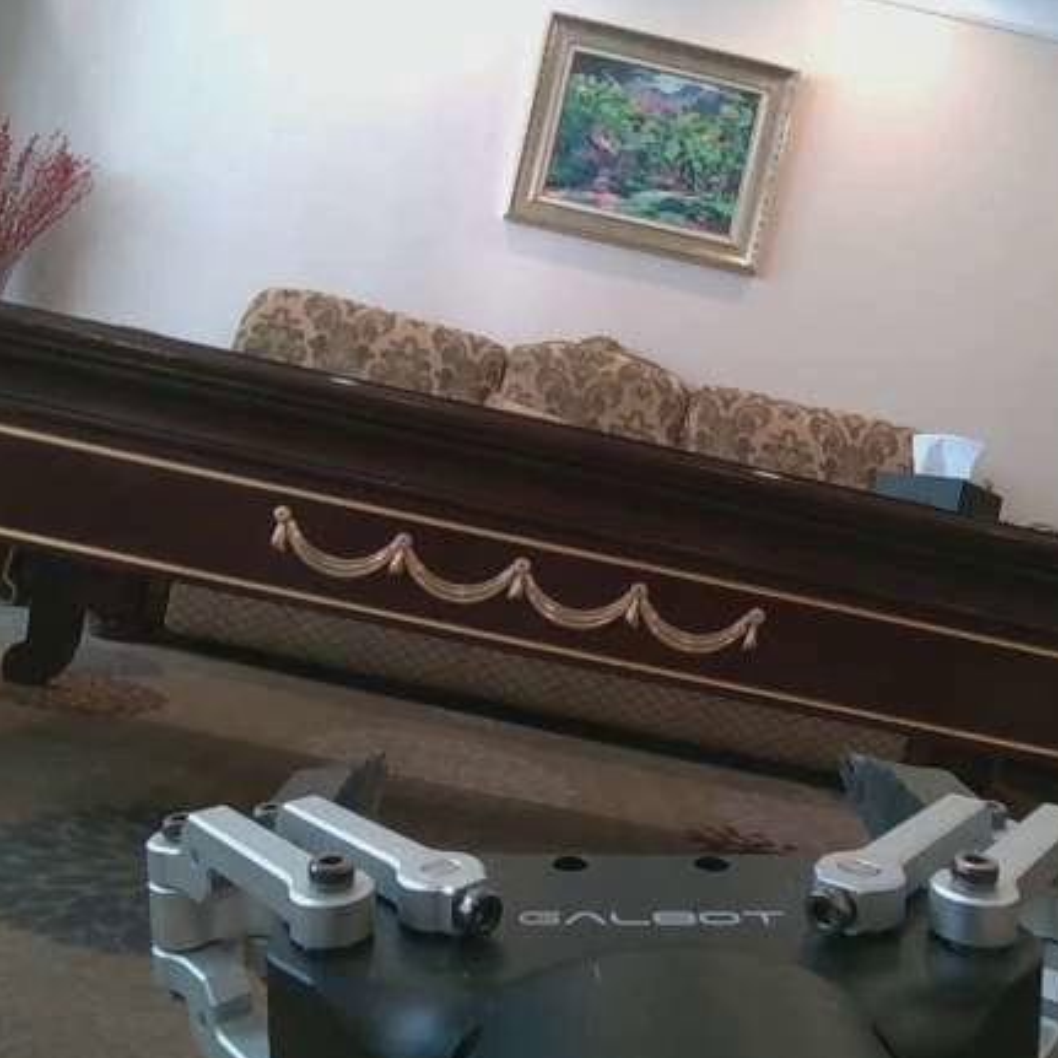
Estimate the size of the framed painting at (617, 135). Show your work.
Real size ~ 79.5 cm
Opposite edges: (532, 116), (776, 171)
Size in the image = sqrt((776 - 532)**2 + (171 - 116)**2) = 250 px
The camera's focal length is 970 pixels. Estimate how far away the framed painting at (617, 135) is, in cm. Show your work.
Distance = focal length * real size / size in the image = 970 * 79.5 / 250 = 308.5 cm
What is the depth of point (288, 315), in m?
2.731
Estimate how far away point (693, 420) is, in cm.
278.1
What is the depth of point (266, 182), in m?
3.026
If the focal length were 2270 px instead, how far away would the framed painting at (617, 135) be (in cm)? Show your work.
Distance = focal length * real size / size in the image = 2270 * 79.5 / 250 = 721.9 cm
